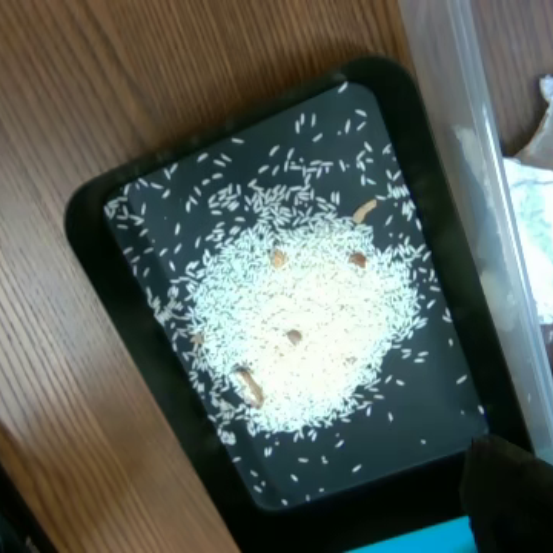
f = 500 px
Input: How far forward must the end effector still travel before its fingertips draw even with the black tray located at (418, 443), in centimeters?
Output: approximately 18.0 cm
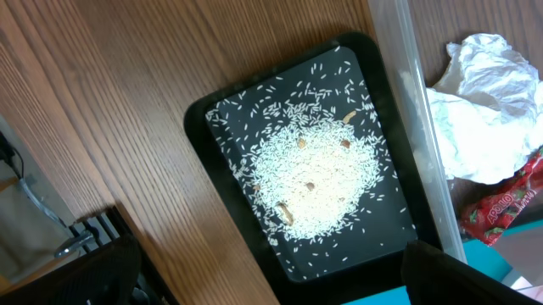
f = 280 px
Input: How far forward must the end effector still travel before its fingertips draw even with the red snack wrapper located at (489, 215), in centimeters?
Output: approximately 15.2 cm
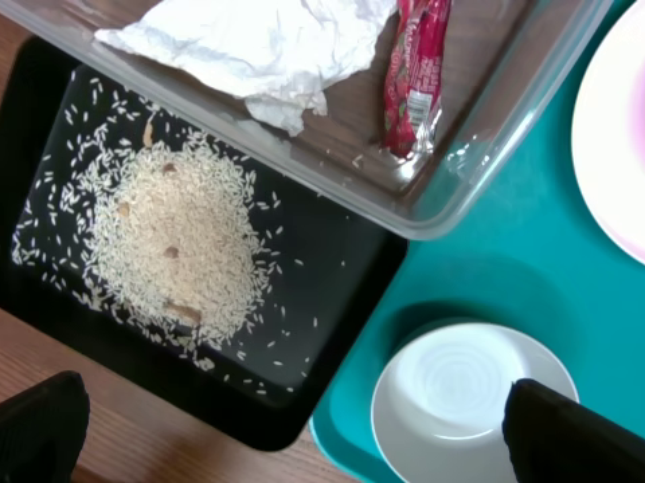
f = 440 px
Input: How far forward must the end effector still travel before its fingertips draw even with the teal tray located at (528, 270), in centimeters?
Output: approximately 18.1 cm
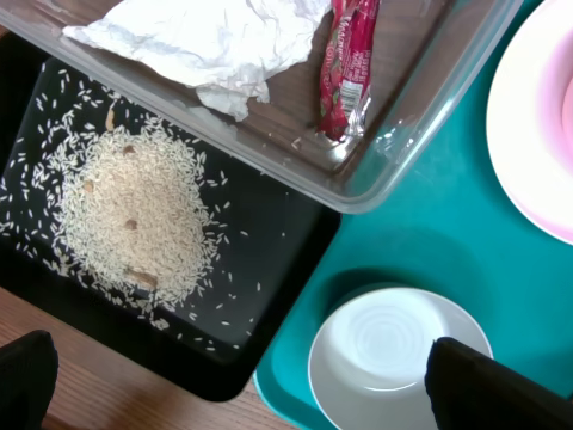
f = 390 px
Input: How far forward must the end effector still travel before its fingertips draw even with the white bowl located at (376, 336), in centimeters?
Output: approximately 16.0 cm
